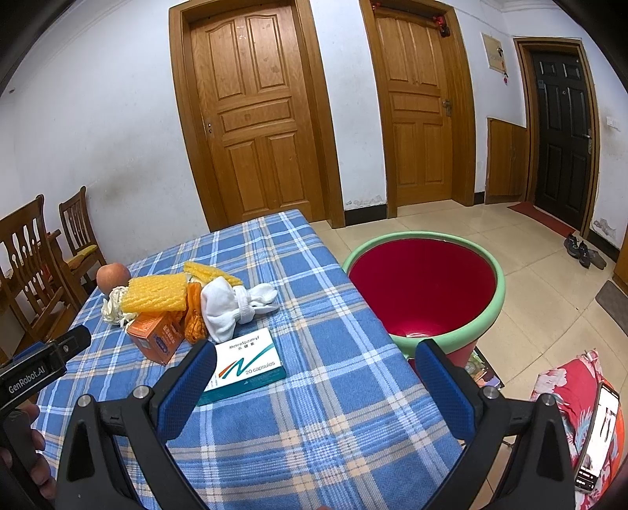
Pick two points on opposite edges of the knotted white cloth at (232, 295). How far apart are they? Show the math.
Real size ~ 5.5 cm
Opposite edges: (219, 276), (249, 321)
Size in pixels = sqrt((249 - 219)**2 + (321 - 276)**2) = 54 px
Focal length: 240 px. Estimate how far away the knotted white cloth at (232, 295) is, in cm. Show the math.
Distance = focal length * real size / size in pixels = 240 * 5.5 / 54 = 24.4 cm
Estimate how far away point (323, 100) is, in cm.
126.9
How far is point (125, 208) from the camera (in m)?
1.331
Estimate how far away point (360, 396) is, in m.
0.167
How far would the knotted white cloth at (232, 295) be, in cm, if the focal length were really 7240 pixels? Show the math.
Distance = focal length * real size / size in pixels = 7240 * 5.5 / 54 = 737.4 cm
